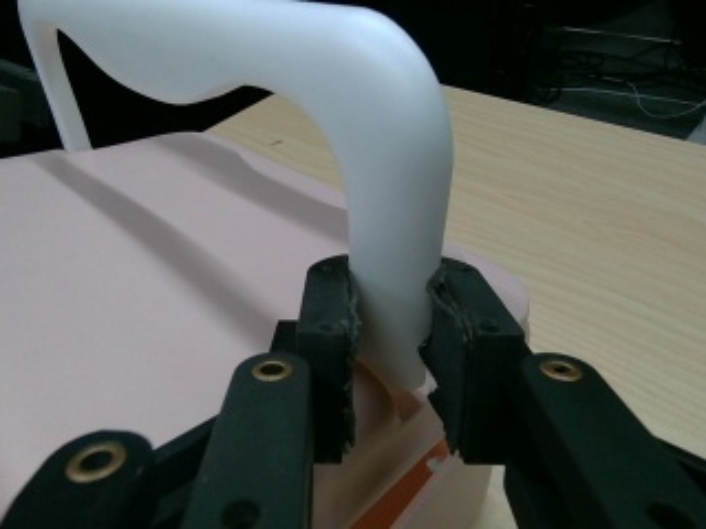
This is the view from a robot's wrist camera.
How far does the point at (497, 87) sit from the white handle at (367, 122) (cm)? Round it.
The point at (497, 87) lies at a distance from the white handle at (367, 122) of about 203 cm.
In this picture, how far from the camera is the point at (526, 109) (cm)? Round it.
From where the picture was taken, the point at (526, 109) is about 55 cm away.
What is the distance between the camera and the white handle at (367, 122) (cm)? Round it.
Relative to the camera, the white handle at (367, 122) sits at a depth of 8 cm.
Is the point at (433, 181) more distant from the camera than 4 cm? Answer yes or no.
yes
